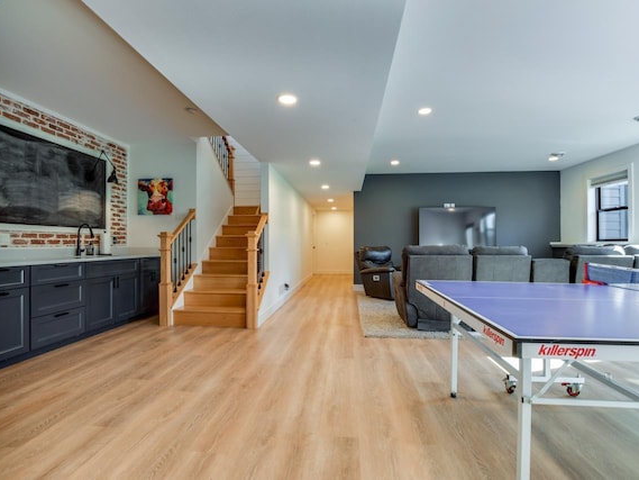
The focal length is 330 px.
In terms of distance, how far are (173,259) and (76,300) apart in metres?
1.32

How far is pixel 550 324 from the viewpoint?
4.06 ft

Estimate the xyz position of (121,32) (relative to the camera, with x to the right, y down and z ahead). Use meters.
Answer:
(-1.06, -1.12, 1.72)

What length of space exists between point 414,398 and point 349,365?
2.21 ft

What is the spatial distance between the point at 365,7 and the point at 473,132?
3619mm

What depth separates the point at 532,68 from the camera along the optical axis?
2873mm

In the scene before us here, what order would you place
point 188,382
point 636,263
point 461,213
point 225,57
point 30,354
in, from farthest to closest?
1. point 461,213
2. point 636,263
3. point 30,354
4. point 188,382
5. point 225,57

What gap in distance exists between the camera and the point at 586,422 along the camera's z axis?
1.92 metres

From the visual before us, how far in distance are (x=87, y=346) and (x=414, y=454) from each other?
3.15 m

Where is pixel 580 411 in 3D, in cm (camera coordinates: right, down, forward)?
(158, 104, 202)

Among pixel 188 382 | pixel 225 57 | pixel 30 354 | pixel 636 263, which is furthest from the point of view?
pixel 636 263

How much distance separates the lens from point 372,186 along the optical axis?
746 cm

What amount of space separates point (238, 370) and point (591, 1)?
3495mm

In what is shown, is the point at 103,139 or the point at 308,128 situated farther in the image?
the point at 103,139

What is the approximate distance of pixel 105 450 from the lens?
1585mm

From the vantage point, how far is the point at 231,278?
453 centimetres

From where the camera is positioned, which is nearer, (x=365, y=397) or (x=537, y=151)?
(x=365, y=397)

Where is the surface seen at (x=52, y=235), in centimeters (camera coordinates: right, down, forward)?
(-303, -5, 361)

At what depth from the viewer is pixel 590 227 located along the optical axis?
20.7 ft

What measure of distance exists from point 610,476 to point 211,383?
2.25 meters

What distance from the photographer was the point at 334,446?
65.0 inches

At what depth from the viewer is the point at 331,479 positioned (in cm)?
142

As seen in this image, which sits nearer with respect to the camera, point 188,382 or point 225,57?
point 225,57
